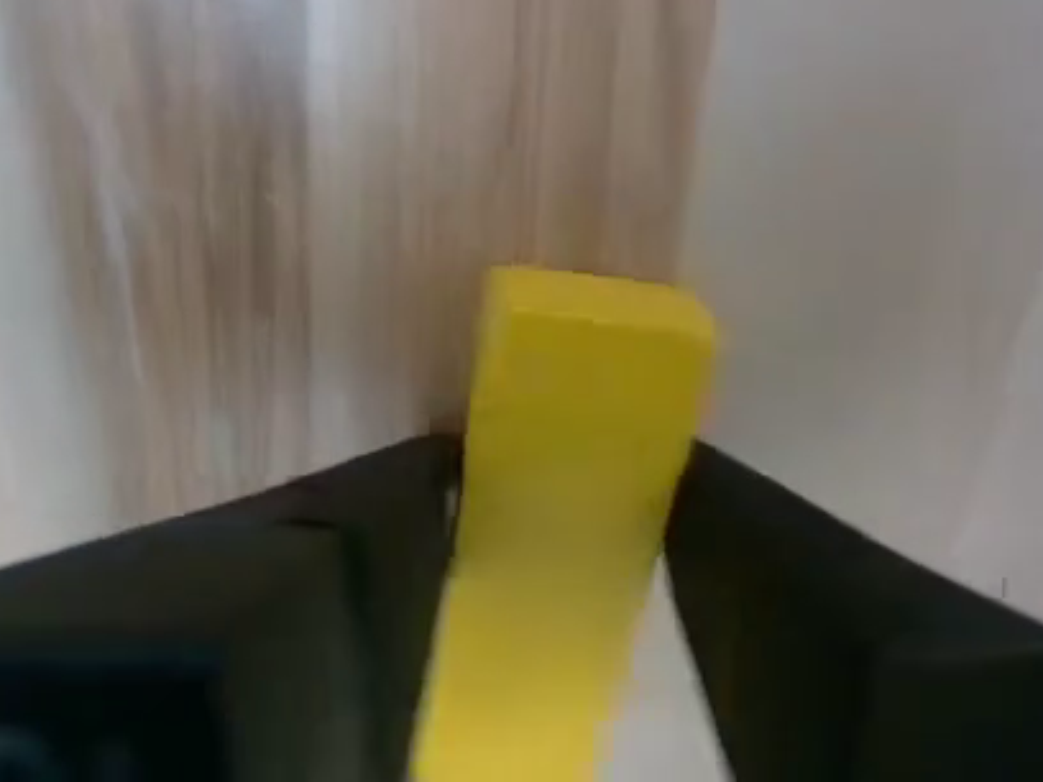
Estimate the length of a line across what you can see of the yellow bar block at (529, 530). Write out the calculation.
Actual size ~ 2.4 cm
Opposite edges: (458, 519), (660, 551)
Size in pixels = sqrt((660 - 458)**2 + (551 - 519)**2) = 205 px
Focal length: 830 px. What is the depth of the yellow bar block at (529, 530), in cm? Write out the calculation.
Distance from the camera = focal length * actual size / size in pixels = 830 * 2.4 / 205 = 9.7 cm
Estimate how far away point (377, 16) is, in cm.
8.9
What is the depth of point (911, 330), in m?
0.100
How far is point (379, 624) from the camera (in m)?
0.066
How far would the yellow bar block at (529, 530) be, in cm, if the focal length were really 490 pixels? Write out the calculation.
Distance from the camera = focal length * actual size / size in pixels = 490 * 2.4 / 205 = 5.7 cm
